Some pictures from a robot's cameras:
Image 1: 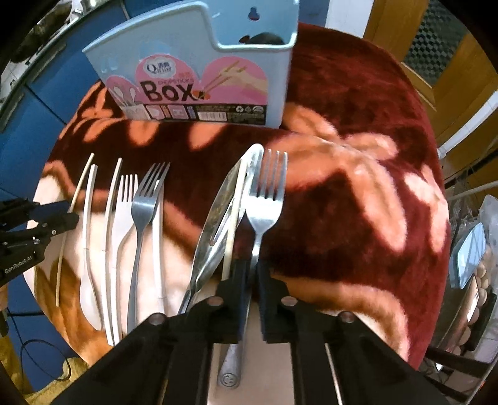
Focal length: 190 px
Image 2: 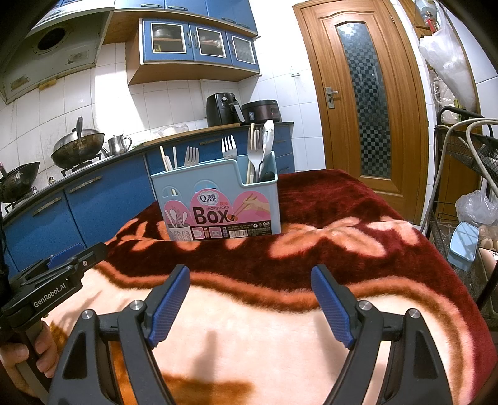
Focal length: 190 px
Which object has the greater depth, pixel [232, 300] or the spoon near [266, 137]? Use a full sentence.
Out of pixel [232, 300] and the spoon near [266, 137], the one further from the camera is the spoon near [266, 137].
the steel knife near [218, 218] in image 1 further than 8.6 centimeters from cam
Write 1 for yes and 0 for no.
1
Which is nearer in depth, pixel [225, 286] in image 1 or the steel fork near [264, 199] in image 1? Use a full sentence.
Of pixel [225, 286] in image 1 and the steel fork near [264, 199] in image 1, nearest the camera position is pixel [225, 286] in image 1.
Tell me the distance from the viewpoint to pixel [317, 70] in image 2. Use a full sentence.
The picture puts pixel [317, 70] in image 2 at a depth of 110.6 centimeters.
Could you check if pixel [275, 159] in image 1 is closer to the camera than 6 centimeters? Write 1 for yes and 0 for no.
0
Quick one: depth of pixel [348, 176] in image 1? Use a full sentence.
The distance between the camera and pixel [348, 176] in image 1 comes out to 13.2 centimeters.
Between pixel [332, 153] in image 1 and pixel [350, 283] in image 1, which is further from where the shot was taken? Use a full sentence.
Between pixel [350, 283] in image 1 and pixel [332, 153] in image 1, the more distant from the lens is pixel [332, 153] in image 1.
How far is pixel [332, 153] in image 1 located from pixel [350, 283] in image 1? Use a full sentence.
Pixel [332, 153] in image 1 and pixel [350, 283] in image 1 are 10.0 centimeters apart.
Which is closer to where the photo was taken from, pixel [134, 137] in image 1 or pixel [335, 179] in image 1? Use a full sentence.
Measured from the camera, the closer of pixel [134, 137] in image 1 and pixel [335, 179] in image 1 is pixel [335, 179] in image 1.
